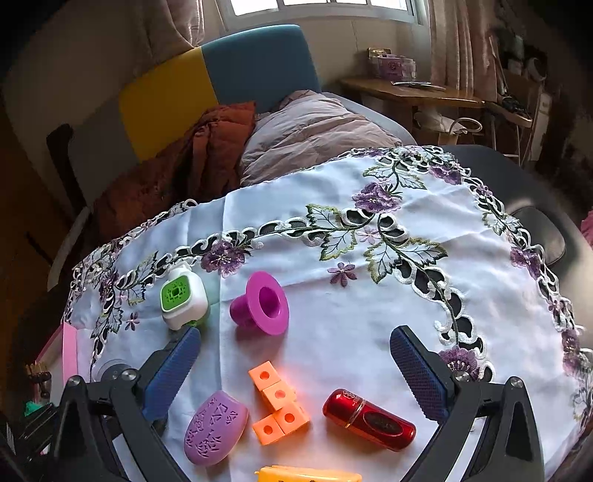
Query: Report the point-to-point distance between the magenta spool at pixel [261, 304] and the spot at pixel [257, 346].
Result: 4.0 cm
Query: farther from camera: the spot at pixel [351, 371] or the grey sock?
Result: I don't see any grey sock in this image.
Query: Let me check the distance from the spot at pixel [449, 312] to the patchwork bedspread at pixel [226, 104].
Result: The camera can't see the patchwork bedspread from here.
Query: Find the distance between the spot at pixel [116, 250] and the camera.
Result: 33.2 cm
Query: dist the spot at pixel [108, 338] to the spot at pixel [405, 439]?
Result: 34.3 cm
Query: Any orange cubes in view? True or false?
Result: true
